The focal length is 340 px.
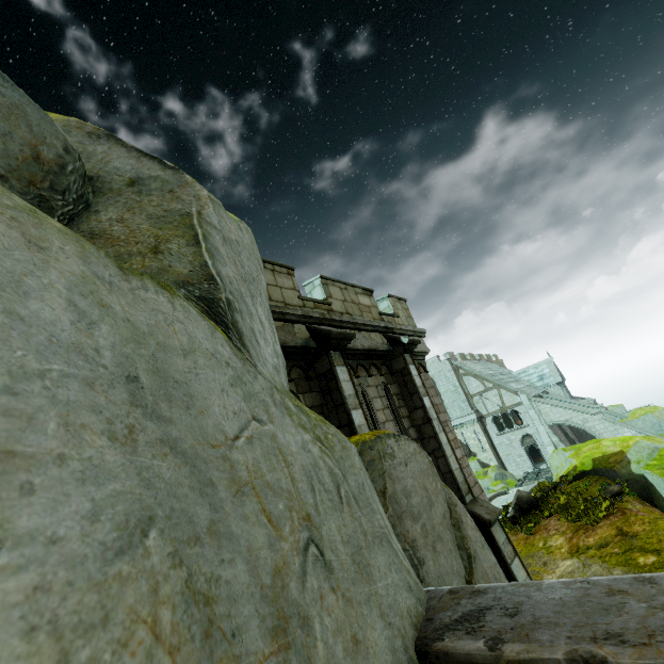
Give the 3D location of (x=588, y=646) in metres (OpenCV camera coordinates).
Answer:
(1.13, 1.38, 1.49)

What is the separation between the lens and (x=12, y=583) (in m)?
0.65

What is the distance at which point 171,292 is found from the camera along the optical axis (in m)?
1.86

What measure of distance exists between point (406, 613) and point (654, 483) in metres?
17.1

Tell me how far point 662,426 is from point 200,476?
42108 mm

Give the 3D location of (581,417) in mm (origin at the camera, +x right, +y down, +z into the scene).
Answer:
(22714, 7771, 30872)

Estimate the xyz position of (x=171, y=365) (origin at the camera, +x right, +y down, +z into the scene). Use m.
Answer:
(-0.70, 0.14, 1.49)

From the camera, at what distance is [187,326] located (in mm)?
1762

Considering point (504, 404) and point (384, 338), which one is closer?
point (384, 338)

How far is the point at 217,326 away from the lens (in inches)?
87.5

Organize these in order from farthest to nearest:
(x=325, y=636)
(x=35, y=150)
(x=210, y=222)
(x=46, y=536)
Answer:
(x=210, y=222) > (x=35, y=150) > (x=325, y=636) > (x=46, y=536)

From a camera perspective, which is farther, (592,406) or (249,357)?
(592,406)

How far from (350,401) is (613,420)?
110 feet

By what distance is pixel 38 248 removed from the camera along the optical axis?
1.19m

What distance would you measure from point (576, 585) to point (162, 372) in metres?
2.54

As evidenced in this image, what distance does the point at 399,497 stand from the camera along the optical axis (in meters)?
4.39

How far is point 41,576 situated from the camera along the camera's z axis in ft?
2.27

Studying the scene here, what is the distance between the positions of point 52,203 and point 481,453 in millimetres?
39772

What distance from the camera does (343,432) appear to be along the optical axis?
21.1 ft

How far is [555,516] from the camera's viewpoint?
1467 cm

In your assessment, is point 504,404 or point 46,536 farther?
point 504,404

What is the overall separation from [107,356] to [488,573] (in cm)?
577

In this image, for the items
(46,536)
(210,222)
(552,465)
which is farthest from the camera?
(552,465)
